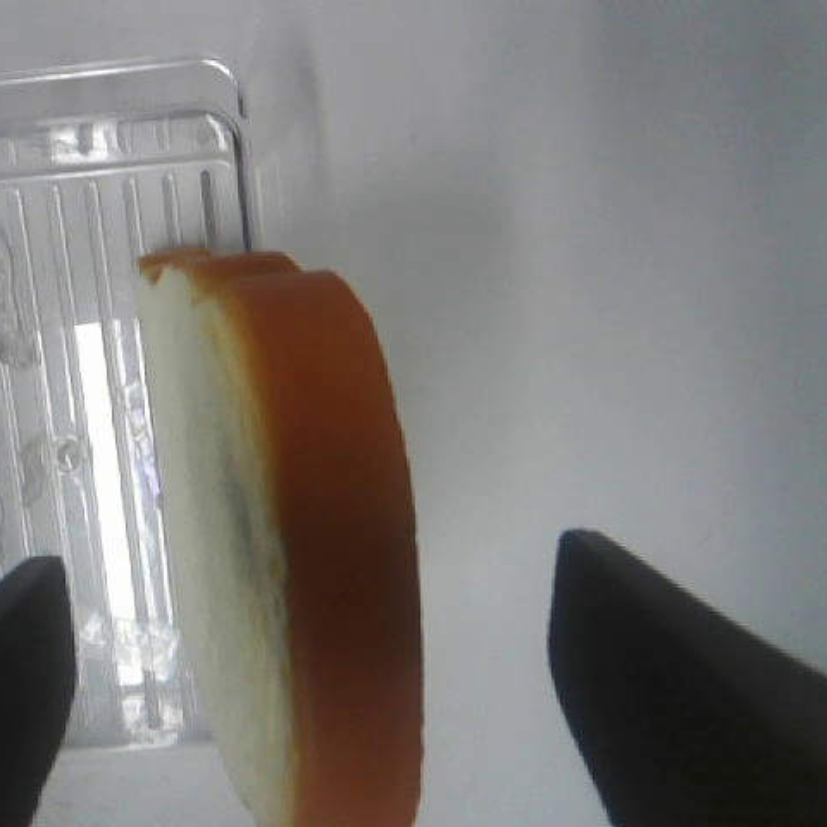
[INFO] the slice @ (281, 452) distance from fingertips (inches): 1.0
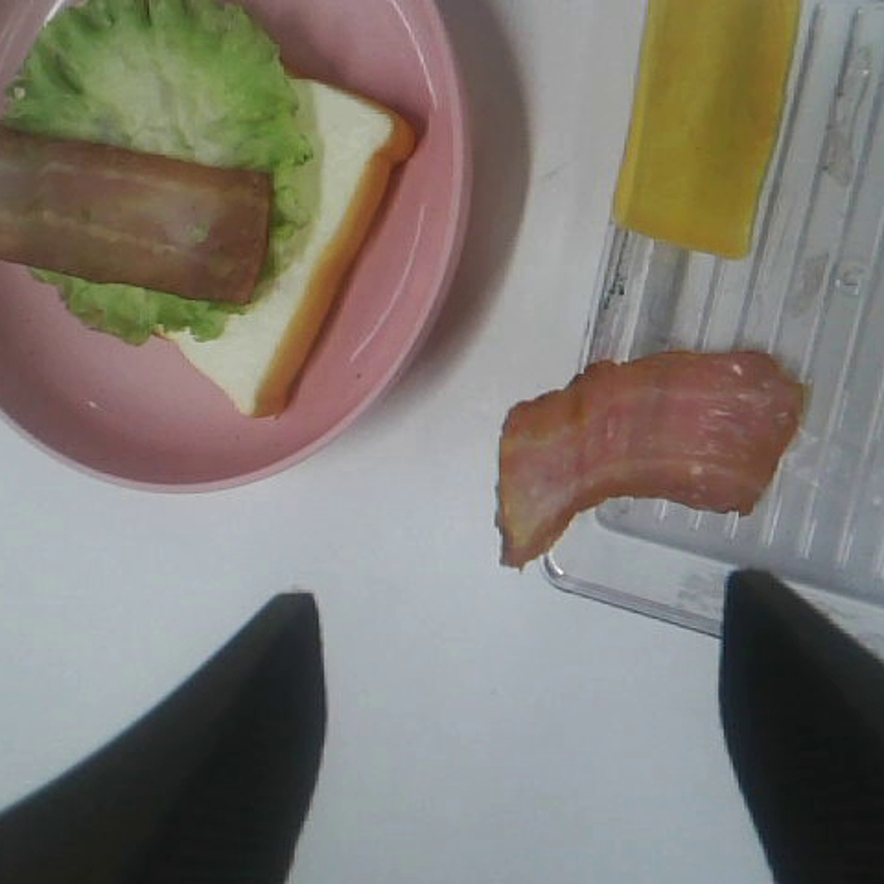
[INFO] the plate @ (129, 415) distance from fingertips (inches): 9.7
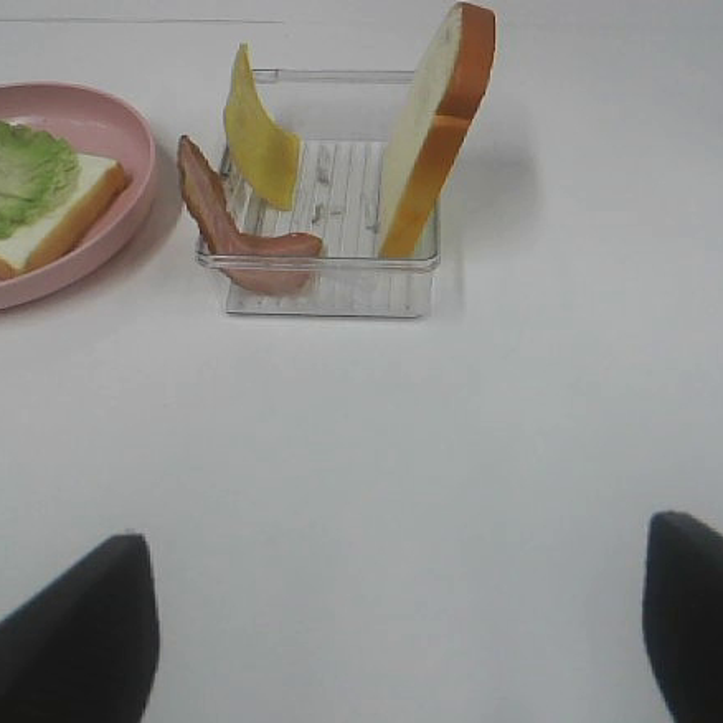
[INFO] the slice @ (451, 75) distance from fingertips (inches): 13.8
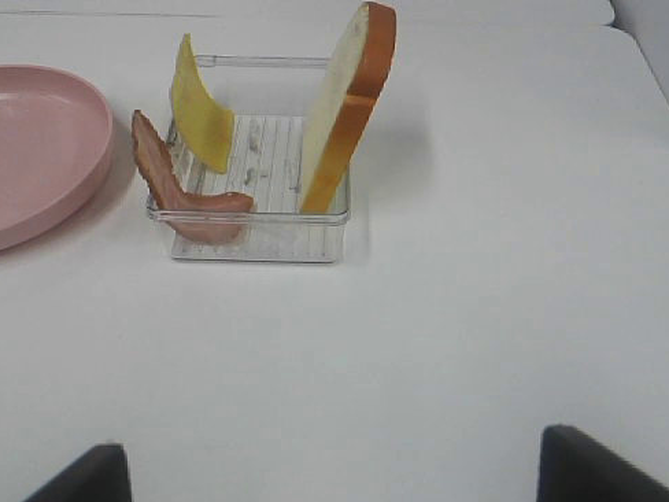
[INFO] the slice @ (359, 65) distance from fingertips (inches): 13.7
